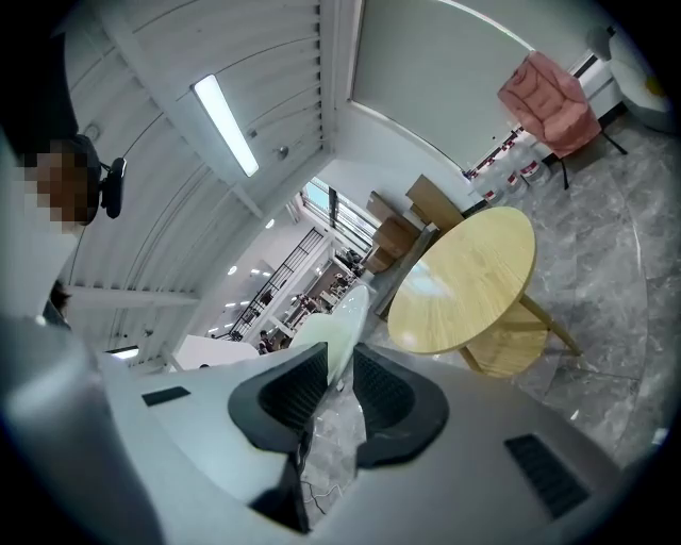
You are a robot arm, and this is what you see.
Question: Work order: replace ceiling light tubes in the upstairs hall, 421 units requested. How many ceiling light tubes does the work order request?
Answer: The work order requests 421 units.

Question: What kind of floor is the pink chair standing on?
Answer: Grey marble-look tiles

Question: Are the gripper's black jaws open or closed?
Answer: Slightly open

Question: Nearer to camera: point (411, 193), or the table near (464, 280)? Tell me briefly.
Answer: The table near (464, 280) is closer.

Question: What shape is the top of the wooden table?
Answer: Round

